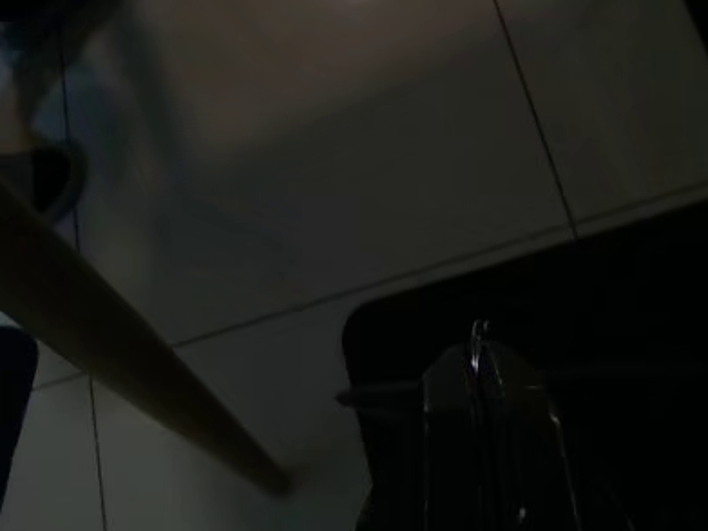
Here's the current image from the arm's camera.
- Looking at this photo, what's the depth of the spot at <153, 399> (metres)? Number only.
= 0.487
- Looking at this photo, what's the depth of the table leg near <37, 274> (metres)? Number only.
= 0.365
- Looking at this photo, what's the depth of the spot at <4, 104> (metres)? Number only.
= 1.019
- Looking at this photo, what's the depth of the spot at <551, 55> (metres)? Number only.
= 0.834
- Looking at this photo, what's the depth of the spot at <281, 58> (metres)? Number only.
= 0.923
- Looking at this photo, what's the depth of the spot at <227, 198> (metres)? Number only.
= 0.881
